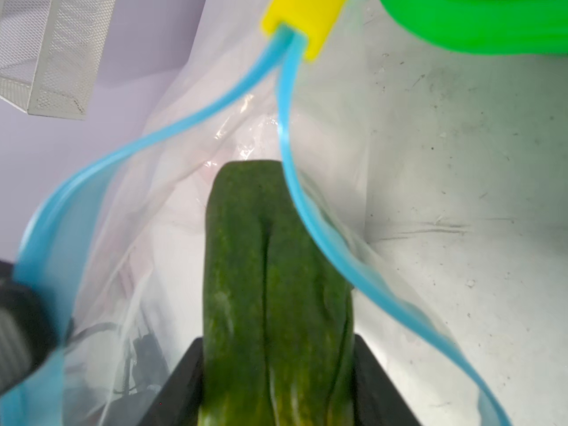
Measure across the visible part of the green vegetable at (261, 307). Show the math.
Actual span: about 4.0 cm
Opposite edges: (203, 307), (352, 307)
Apparent span = 352 - 203 = 149 px
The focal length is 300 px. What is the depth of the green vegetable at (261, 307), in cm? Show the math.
Distance = focal length * actual span / apparent span = 300 * 4.0 / 149 = 8.1 cm
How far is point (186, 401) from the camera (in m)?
0.07
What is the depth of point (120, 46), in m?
0.47
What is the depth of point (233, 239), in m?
0.09
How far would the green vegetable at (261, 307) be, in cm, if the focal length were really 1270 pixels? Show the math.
Distance = focal length * actual span / apparent span = 1270 * 4.0 / 149 = 34.1 cm
